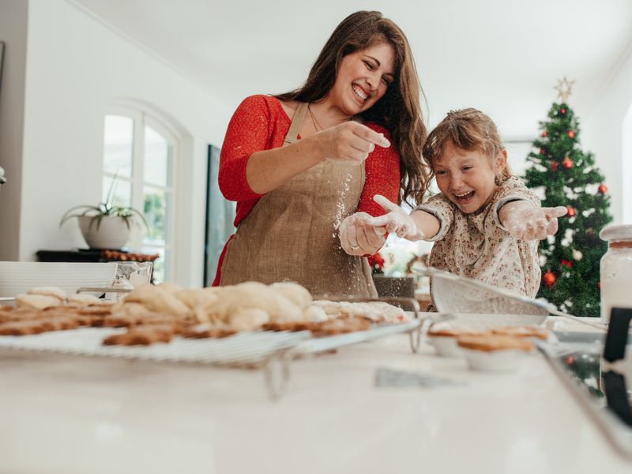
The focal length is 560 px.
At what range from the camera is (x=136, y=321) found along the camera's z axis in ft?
1.76

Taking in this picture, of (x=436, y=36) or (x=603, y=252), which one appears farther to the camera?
(x=436, y=36)

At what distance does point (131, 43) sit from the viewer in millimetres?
4559

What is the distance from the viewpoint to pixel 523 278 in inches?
54.9

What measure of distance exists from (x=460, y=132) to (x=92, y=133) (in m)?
3.34

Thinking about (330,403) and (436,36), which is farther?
(436,36)

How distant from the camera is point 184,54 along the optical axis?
16.1 ft

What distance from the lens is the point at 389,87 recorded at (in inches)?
63.3

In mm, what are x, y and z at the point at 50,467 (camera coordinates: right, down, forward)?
(-140, 122, 296)

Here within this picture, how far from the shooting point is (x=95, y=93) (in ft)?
13.5

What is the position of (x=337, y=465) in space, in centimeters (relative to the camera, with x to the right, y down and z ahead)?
(1, 12, 29)

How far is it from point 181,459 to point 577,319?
728 mm

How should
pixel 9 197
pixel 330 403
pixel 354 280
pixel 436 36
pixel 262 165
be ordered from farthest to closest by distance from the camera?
1. pixel 436 36
2. pixel 9 197
3. pixel 354 280
4. pixel 262 165
5. pixel 330 403

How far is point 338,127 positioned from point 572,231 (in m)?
3.38

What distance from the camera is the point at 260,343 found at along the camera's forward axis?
1.45ft

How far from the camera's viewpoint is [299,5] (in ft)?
13.0

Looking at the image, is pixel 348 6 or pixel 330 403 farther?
pixel 348 6

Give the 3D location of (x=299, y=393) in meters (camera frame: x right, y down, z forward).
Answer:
(-0.01, 0.12, 0.43)

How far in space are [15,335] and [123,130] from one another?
4.56 m

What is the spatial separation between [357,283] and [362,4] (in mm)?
3026

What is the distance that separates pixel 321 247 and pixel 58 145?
9.66ft

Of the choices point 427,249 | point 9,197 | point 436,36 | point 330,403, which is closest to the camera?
point 330,403

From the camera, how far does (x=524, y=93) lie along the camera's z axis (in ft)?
19.3
